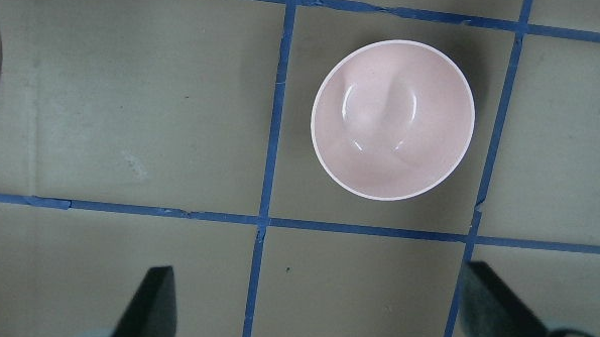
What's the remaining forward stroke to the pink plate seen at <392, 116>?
13.0 in

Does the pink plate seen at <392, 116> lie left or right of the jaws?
right

